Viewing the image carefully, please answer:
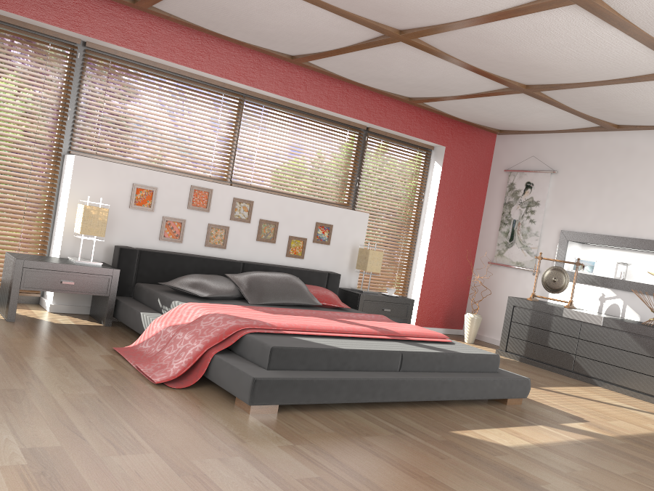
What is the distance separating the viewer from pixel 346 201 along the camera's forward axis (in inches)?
264

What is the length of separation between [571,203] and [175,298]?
14.2 ft

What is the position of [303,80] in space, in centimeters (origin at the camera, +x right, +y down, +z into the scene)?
(-22, -153, 603)

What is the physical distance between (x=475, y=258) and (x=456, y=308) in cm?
64

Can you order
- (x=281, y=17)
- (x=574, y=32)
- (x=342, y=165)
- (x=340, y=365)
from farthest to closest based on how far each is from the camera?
(x=342, y=165)
(x=281, y=17)
(x=574, y=32)
(x=340, y=365)

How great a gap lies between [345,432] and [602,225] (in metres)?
4.40

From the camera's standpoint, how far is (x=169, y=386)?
3.38 meters

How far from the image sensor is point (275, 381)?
10.4 ft

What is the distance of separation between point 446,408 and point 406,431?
71 cm

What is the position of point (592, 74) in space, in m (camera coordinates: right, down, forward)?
(1.87, -1.20, 4.55)

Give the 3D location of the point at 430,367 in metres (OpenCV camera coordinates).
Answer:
(0.64, 0.76, 4.00)

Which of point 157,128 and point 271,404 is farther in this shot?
point 157,128

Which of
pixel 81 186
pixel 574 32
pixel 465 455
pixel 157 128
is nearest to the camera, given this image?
pixel 465 455

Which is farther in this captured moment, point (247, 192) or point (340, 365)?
point (247, 192)

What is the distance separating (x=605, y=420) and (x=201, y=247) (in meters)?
3.39

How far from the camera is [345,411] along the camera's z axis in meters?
3.46

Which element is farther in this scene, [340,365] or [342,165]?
[342,165]

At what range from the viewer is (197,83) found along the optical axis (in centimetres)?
563

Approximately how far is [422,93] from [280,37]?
1.66m

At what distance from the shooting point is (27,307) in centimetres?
488

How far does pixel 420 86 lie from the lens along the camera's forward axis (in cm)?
559

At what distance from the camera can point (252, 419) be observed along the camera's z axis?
3054 millimetres

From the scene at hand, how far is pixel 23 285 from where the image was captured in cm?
432
